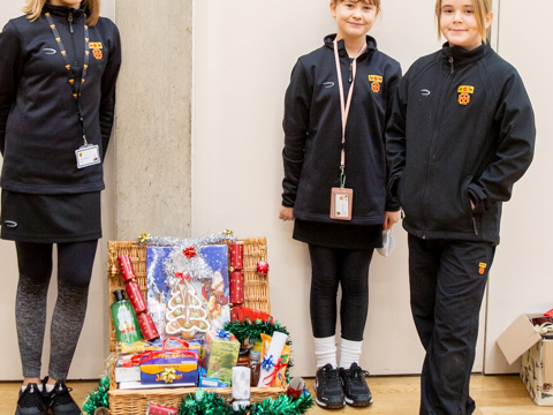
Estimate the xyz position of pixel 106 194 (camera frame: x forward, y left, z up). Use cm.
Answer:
(311, 65, 5)

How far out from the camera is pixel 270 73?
3186mm

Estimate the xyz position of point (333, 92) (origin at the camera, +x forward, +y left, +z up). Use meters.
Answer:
(2.95, -0.20, 0.40)

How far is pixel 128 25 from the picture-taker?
3.00 metres

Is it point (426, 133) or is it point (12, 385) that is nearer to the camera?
point (426, 133)

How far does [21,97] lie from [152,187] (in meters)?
0.63

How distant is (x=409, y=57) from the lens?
10.7 feet

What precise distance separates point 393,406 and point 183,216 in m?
1.05

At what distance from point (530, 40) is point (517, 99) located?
969 mm

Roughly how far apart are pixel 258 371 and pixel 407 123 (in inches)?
36.3

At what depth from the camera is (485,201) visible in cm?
247

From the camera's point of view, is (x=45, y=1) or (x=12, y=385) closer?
(x=45, y=1)

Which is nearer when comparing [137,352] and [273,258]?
[137,352]

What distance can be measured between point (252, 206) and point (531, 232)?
3.73 feet

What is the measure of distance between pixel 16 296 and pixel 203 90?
1032 millimetres

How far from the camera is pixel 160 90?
3.04 metres

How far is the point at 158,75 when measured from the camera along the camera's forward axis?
3.04m

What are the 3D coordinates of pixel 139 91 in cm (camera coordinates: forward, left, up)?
(303, 50, 43)

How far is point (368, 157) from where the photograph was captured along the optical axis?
9.72 feet

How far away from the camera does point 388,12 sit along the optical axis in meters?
3.22

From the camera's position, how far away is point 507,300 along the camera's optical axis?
3430 mm
